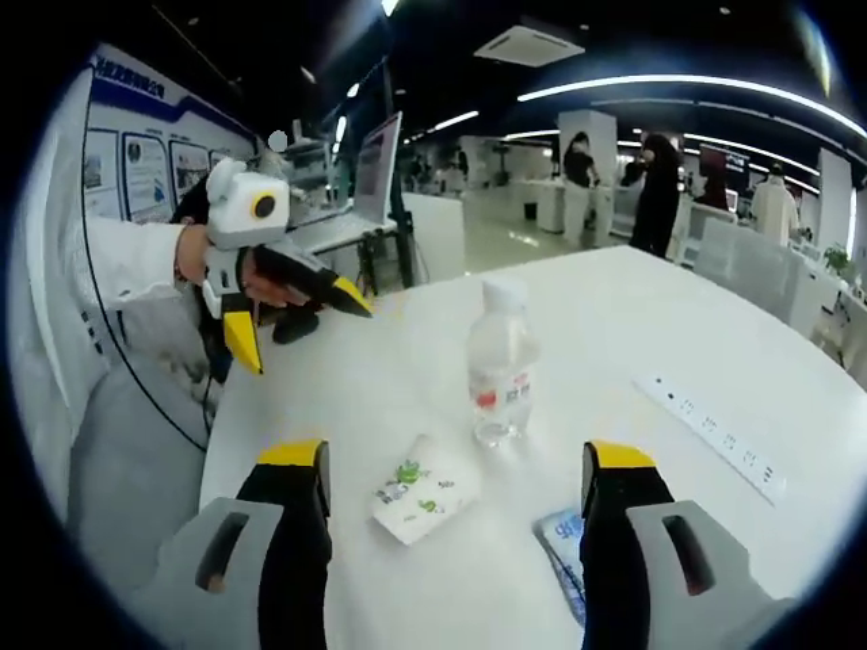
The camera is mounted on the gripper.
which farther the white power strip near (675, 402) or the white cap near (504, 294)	the white power strip
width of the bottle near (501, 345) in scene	5 cm
